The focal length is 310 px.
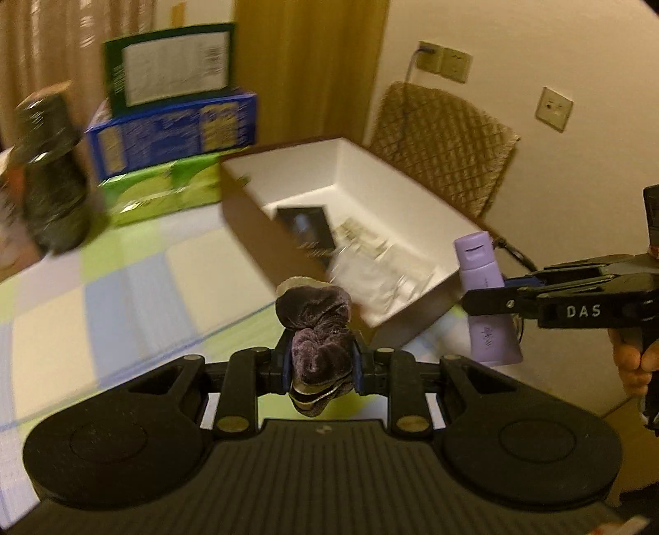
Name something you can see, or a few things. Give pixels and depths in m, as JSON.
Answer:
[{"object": "checked tablecloth", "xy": [124, 288], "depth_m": 0.368}, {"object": "dark purple velvet scrunchie", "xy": [315, 325], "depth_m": 0.142}]

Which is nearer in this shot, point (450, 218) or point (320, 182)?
point (450, 218)

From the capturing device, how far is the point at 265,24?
54.2 centimetres

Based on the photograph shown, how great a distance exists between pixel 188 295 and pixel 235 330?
86 millimetres

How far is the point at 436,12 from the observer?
61.0 cm

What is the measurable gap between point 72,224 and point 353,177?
0.510m

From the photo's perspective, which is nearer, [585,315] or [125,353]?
[585,315]

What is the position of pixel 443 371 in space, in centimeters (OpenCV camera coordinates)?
(3.8, 3.4, 8.8)

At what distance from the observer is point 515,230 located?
74.8 cm

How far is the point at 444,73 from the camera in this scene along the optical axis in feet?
2.304

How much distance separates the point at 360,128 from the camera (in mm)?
989

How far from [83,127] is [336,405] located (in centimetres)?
52.6

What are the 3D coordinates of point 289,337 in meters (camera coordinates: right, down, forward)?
(-0.015, 0.034, 0.135)

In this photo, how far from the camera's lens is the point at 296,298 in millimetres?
147

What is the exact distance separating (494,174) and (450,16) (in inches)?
18.59

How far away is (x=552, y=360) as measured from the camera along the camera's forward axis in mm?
742

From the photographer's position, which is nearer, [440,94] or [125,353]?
[125,353]

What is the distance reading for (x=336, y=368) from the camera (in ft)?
0.401
